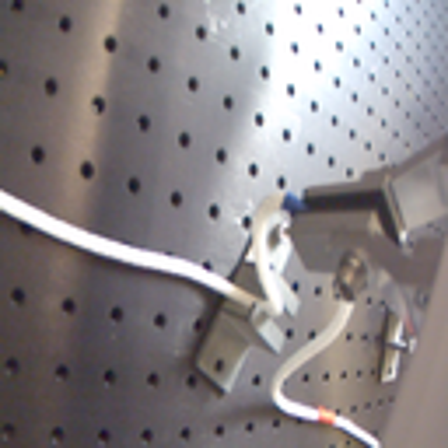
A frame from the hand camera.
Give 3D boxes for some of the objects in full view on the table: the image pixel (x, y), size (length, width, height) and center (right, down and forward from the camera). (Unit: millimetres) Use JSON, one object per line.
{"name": "metal bracket", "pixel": [236, 330], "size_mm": [38, 31, 29], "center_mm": [9, 54, 203]}

